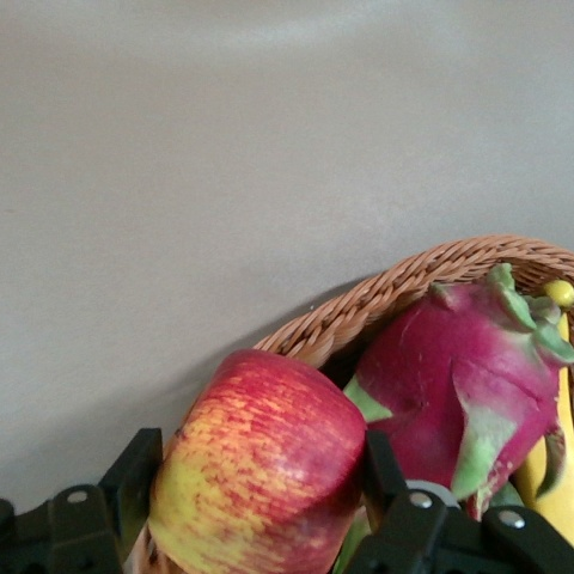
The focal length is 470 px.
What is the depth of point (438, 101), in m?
0.35
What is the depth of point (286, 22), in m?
0.32
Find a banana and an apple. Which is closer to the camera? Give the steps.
Banana: pixel (565, 507), depth ≈ 26.2 cm
Apple: pixel (256, 489), depth ≈ 12.0 cm
Comparison: 12.0 < 26.2
Closer to the camera: apple
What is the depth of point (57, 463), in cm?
26.1
